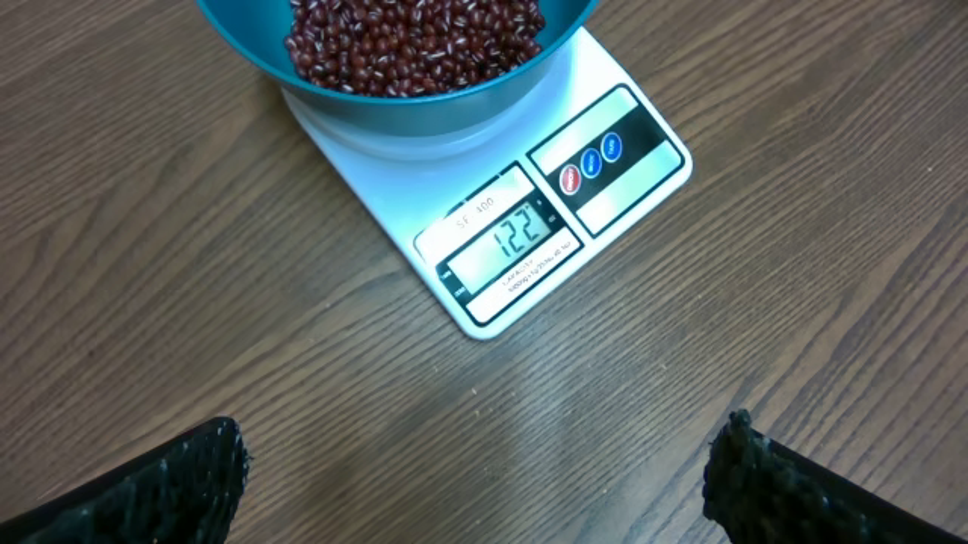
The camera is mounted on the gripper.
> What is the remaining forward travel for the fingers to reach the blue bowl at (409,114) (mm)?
about 116 millimeters
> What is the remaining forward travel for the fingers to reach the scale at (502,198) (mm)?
about 168 millimeters
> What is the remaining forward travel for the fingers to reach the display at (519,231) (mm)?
about 160 millimeters
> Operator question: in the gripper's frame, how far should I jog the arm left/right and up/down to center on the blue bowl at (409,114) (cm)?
left 2.8 centimeters, then up 4.6 centimeters
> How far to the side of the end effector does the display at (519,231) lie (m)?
right 0.017 meters
